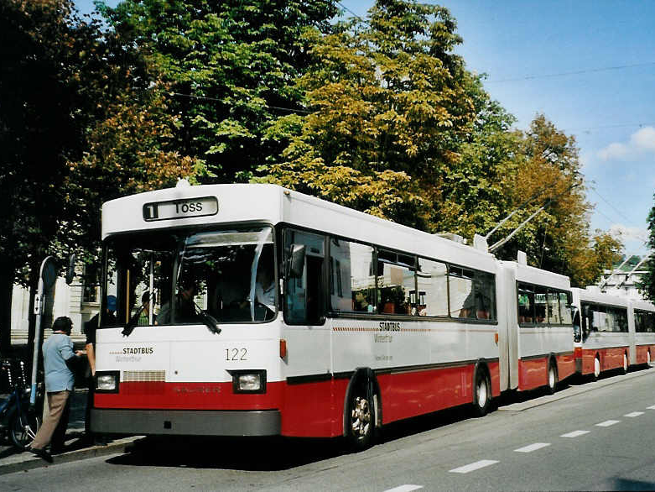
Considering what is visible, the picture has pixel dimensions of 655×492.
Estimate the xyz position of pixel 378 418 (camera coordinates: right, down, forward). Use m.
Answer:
(0.70, 2.34, 11.41)

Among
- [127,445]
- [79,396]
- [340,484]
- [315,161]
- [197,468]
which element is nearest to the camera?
[340,484]

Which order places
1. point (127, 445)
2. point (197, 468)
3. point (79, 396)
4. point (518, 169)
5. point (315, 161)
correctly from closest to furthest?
1. point (197, 468)
2. point (127, 445)
3. point (79, 396)
4. point (315, 161)
5. point (518, 169)

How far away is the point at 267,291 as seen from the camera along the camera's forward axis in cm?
909

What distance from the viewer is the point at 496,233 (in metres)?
41.2

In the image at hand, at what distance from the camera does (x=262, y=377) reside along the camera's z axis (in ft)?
29.1

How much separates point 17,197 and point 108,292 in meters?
9.53

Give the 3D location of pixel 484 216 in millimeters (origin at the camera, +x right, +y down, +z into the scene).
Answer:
(7392, -1403, 39536)

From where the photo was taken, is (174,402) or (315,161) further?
(315,161)

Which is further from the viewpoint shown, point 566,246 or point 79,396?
point 566,246

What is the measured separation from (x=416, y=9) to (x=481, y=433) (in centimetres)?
1892

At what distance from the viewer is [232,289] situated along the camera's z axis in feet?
30.2

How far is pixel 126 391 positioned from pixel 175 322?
1000 mm

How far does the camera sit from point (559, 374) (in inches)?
884

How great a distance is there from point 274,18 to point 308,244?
21185mm

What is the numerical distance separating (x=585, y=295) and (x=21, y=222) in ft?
57.2

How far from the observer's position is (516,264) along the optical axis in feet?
65.0

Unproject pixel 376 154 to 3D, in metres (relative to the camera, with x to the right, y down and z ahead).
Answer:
(1.43, -2.63, 24.25)

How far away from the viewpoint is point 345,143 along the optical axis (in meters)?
25.0

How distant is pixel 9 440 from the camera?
433 inches

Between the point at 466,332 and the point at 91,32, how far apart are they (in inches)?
465

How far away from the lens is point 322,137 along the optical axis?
24723mm
